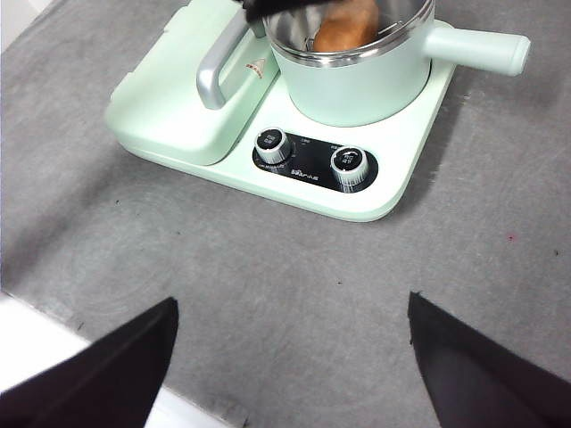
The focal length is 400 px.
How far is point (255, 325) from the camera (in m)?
0.392
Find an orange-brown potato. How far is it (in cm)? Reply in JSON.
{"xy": [350, 26], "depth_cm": 37.8}
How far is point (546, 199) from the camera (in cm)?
37.9
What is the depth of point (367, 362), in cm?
35.1
